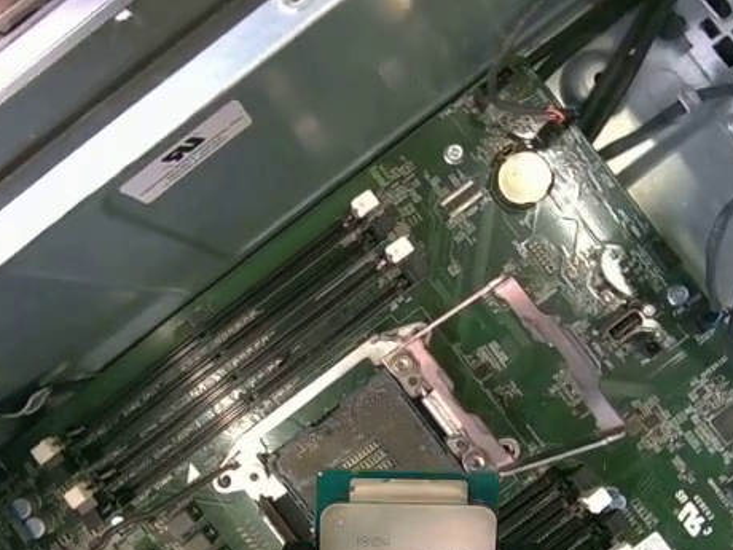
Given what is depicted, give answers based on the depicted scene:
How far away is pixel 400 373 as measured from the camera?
235 millimetres

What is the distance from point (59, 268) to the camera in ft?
0.471

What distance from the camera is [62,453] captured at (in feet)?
0.767

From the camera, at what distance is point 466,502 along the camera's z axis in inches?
5.96

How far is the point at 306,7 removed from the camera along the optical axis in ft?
0.320

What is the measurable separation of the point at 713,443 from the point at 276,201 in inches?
7.43

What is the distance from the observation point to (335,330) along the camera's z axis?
240 millimetres

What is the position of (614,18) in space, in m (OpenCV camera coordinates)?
(0.101, -0.104, 0.265)

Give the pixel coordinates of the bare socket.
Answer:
(348, 443)

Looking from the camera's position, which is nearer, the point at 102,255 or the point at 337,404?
the point at 102,255

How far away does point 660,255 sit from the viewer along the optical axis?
239mm

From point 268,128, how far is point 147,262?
5.6 centimetres

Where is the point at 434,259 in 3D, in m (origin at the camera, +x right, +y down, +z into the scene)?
(0.026, -0.006, 0.245)

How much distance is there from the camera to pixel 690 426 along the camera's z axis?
0.238 meters

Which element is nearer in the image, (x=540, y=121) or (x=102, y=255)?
(x=102, y=255)

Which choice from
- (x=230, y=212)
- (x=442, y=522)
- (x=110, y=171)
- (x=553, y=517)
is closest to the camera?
(x=110, y=171)

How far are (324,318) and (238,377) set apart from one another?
0.040 meters

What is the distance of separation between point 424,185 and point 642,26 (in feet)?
0.352
